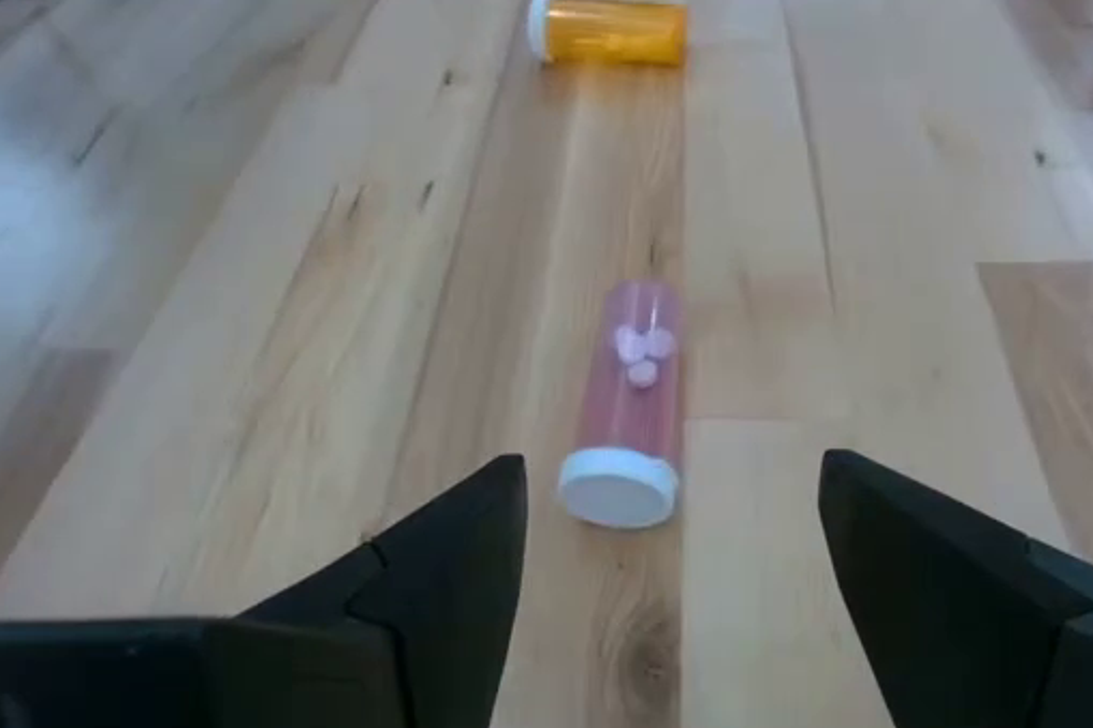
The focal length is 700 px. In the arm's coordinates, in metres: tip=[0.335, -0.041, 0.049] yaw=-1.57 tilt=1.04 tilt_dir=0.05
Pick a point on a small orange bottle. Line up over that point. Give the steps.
Small orange bottle: pixel (606, 28)
Spot straight below the gripper: (675, 617)
Offset right in the picture: about -0.014 m
Offset up in the picture: about 0.233 m
Picture right, in the arm's axes = (cos(yaw), sin(yaw)) = (cos(-1.57), sin(-1.57)) = (0.001, -1.000)
Picture up, in the arm's axes = (-sin(yaw), cos(yaw)) = (1.000, 0.001)
Move = offset right * picture right + offset up * picture up = -0.014 * (0.001, -1.000) + 0.233 * (1.000, 0.001) = (0.233, 0.014) m
Goal = tip + move = (0.335, -0.041) + (0.233, 0.014) = (0.568, -0.027) m
Length of the move = sqrt(0.233^2 + 0.014^2) = 0.233 m
Lined up before moving (within 0.02 m)? 0.233 >= 0.02, so no
